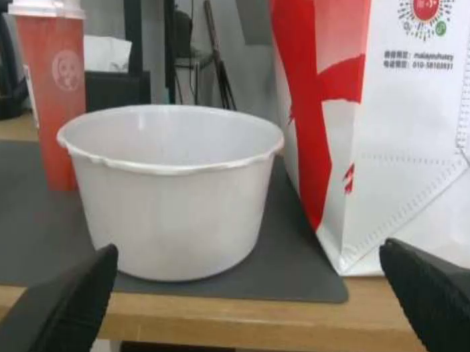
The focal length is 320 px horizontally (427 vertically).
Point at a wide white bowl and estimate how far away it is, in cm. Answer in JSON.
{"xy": [173, 178], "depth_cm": 25.5}
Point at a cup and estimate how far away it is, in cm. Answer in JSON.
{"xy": [47, 15], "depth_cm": 37.4}
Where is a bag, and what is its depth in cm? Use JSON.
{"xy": [409, 75], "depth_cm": 28.2}
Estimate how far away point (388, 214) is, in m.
0.311
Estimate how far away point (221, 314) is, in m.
0.285
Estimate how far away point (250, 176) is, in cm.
27.9
